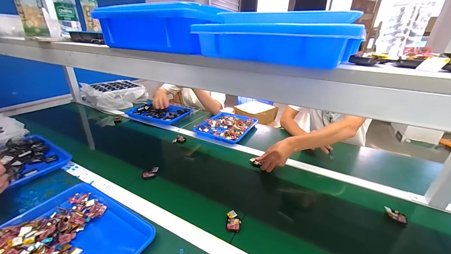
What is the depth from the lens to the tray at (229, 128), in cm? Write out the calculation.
Edges: (193, 130), (257, 120)
Physical size parallel to the image plane: about 35.2 cm
Size in pixels = sqrt((257 - 193)^2 + (130 - 120)^2) = 65 px
Focal length: about 190 px
Depth = focal length * physical size / size in pixels = 190 * 35.2 / 65 = 102.9 cm
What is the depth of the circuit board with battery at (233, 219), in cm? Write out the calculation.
Edges: (233, 210), (233, 232)
Physical size parallel to the image plane: about 5.8 cm
Size in pixels = 232 - 210 = 22 px
Depth = focal length * physical size / size in pixels = 190 * 5.8 / 22 = 50.1 cm
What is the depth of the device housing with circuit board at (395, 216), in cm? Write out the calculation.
Edges: (384, 209), (407, 220)
Physical size parallel to the image plane: about 7.1 cm
Size in pixels = sqrt((407 - 384)^2 + (220 - 209)^2) = 25 px
Depth = focal length * physical size / size in pixels = 190 * 7.1 / 25 = 54.0 cm
